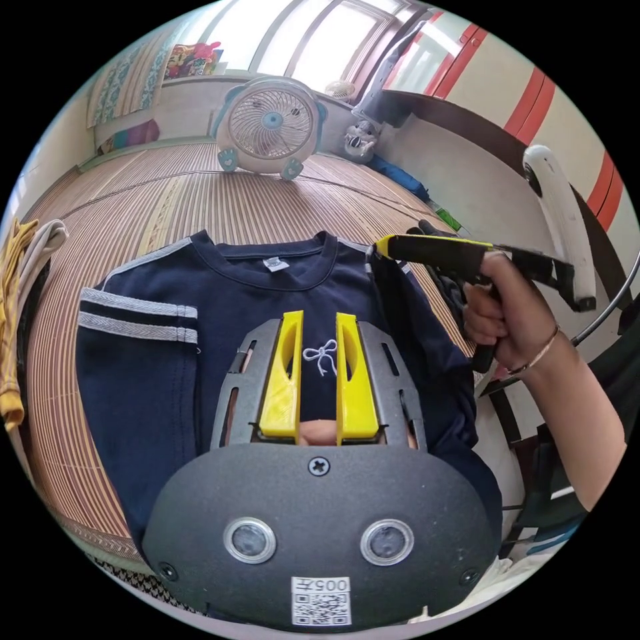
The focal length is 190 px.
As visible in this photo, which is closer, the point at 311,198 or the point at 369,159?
the point at 311,198

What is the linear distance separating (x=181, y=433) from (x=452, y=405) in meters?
0.352

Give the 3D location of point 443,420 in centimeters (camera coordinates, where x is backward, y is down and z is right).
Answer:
(-22.2, 14.3, 18.0)

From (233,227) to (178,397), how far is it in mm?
274

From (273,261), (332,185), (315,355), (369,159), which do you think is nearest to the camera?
(315,355)

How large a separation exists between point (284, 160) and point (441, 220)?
1.067 metres

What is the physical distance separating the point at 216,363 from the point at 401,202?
3.489 feet

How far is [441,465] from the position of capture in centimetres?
4.4

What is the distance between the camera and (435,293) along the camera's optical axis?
0.390m

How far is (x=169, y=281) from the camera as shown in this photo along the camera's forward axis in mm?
176

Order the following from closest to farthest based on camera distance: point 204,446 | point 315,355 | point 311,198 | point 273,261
1. point 204,446
2. point 315,355
3. point 273,261
4. point 311,198

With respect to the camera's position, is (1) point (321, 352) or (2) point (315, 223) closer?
(1) point (321, 352)

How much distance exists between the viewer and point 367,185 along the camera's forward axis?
2.491 ft

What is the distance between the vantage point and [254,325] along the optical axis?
0.669ft

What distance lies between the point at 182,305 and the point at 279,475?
0.205 meters

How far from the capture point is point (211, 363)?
16.5 centimetres

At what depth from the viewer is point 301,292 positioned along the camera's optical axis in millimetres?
248

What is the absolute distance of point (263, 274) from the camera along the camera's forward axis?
23.7 cm

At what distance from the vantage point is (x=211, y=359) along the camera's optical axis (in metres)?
0.167

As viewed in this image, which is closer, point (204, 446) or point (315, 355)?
point (204, 446)

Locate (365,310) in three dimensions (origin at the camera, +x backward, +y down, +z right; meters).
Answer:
(-0.276, -0.020, 0.065)

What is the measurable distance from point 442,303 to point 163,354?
499 mm

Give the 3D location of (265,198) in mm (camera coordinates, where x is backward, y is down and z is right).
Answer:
(-367, -292, -133)
